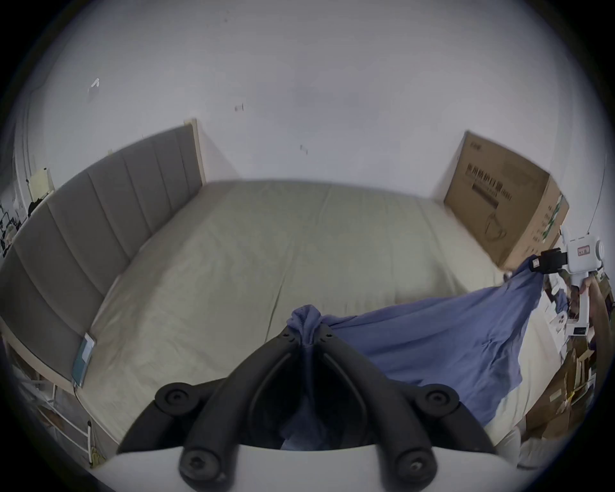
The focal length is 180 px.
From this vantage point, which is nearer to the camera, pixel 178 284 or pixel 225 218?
pixel 178 284

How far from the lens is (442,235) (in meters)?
0.650

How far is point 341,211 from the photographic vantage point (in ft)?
2.342

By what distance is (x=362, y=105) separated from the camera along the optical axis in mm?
680

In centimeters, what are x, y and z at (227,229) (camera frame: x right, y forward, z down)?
(-27.7, 58.6, -5.8)

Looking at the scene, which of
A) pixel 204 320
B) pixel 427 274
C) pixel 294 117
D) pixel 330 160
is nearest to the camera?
pixel 204 320

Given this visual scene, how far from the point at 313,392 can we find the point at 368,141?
997 mm

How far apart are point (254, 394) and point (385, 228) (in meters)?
0.683

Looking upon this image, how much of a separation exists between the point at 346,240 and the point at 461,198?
2.809 ft

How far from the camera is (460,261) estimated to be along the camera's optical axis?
0.532 metres

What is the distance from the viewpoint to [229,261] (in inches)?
18.77

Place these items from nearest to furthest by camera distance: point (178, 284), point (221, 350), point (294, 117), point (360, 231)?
point (221, 350), point (178, 284), point (360, 231), point (294, 117)

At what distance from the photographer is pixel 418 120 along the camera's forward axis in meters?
0.686

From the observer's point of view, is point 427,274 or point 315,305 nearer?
point 315,305

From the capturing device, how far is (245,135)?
79.5cm

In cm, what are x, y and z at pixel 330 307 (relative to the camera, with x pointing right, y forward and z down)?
(5.0, 39.3, 13.7)

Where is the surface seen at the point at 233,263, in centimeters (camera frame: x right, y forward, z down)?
(-20.5, 47.4, 4.6)

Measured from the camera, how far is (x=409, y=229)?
25.81 inches

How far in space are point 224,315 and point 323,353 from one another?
35.6 cm

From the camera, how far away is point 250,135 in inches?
31.48

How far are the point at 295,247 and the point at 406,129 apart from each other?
0.847 metres

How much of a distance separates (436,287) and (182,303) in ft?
2.255

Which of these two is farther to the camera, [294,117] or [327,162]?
[327,162]
